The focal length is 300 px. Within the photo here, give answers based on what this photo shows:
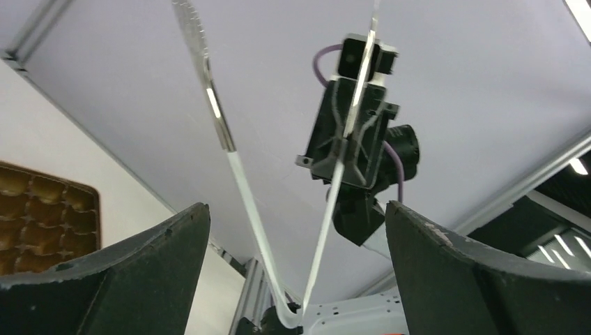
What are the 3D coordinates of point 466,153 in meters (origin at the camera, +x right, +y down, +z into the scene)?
(0.407, -0.038, 0.734)

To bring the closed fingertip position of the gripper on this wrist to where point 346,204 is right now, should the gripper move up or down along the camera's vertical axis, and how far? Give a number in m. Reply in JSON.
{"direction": "down", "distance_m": 0.026}

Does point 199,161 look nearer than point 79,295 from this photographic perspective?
No

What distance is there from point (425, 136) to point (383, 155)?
1.361 ft

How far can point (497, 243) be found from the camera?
86.2cm

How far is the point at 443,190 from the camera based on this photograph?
76.3 centimetres

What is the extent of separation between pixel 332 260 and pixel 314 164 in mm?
622

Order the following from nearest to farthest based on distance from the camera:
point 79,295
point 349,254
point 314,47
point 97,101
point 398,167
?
point 79,295 → point 398,167 → point 314,47 → point 97,101 → point 349,254

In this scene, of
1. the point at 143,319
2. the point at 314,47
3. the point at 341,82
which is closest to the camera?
the point at 143,319

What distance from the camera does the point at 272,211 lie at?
78.9 centimetres

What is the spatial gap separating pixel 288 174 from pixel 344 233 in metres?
0.381

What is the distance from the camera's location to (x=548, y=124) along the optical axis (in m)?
0.710

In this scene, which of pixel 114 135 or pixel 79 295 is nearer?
pixel 79 295

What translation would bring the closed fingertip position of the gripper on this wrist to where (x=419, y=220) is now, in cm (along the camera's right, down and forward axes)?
(4.7, 0.1, -3.7)

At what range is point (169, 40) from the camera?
66.7 centimetres

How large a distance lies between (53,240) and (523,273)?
19.63 inches

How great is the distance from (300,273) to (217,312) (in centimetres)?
29.9

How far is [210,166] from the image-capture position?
75.3cm

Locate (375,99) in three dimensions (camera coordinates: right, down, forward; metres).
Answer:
(0.072, -0.067, 0.290)

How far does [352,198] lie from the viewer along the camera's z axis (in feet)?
1.243

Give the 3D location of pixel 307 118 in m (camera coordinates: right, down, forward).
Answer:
(0.017, -0.117, 0.715)

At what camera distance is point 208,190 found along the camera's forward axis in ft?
2.535

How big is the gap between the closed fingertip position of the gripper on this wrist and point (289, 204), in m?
0.637

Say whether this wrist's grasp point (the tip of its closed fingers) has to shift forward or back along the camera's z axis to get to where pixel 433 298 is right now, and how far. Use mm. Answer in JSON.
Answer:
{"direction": "back", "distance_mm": 54}

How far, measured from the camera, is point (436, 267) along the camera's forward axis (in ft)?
0.304

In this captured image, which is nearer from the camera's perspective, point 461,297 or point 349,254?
point 461,297

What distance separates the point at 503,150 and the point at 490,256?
2.593 feet
